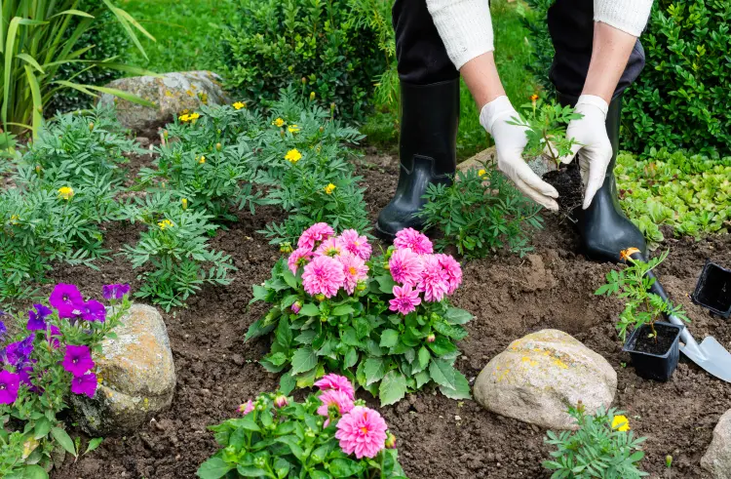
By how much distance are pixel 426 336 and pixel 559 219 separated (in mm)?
1197

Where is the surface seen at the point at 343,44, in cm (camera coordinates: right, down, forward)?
(-11, -97, 405)

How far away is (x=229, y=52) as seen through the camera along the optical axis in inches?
166

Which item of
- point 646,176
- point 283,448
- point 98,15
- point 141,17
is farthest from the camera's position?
point 141,17

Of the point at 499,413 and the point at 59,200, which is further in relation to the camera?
the point at 59,200

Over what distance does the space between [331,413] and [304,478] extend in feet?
0.50

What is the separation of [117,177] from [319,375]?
165cm

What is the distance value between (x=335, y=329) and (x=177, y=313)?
0.64m

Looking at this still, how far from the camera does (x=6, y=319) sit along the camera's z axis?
2.50m

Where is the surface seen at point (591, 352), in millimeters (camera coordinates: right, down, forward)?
(666, 334, 2396)

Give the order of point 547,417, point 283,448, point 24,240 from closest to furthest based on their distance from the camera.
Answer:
point 283,448 → point 547,417 → point 24,240

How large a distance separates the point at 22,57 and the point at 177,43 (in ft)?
6.18

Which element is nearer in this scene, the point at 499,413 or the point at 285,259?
the point at 499,413

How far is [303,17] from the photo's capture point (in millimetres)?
4125

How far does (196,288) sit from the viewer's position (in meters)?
2.69

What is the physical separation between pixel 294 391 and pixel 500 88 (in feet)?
3.69

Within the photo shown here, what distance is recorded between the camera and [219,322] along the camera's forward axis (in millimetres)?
2670

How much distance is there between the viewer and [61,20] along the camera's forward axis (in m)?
4.32

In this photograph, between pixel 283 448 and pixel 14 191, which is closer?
pixel 283 448

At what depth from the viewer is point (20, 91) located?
164 inches

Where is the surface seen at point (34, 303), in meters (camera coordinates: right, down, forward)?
(-1.05, 0.20, 2.58)

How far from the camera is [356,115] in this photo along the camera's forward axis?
4.26m

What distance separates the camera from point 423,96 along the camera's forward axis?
311 centimetres
